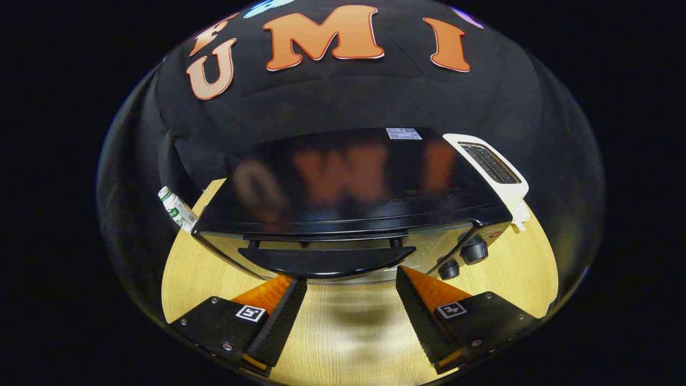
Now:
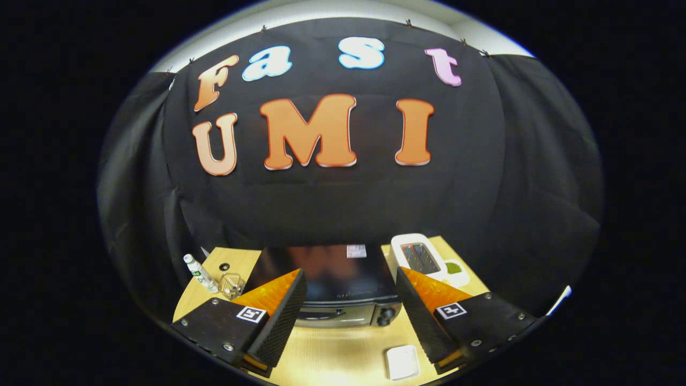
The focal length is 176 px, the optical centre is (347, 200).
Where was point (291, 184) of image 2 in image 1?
[300, 83]
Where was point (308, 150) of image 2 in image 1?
[322, 45]
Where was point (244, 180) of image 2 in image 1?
[242, 92]
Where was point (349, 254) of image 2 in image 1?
[393, 136]
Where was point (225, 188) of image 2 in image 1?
[222, 109]
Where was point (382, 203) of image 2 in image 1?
[418, 107]
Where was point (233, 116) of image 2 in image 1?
[232, 40]
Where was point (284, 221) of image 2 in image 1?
[293, 132]
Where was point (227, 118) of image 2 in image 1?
[224, 44]
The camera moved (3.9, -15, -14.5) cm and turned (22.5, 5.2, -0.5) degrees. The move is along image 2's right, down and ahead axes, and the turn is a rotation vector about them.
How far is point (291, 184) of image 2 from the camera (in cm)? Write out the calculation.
Match in image 1: (300, 83)
Lens distortion: too large to triangulate
Estimated depth ≈ 66.2 cm
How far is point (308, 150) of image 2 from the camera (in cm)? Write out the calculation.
Match in image 1: (322, 45)
Lens distortion: too large to triangulate
Estimated depth ≈ 60.6 cm
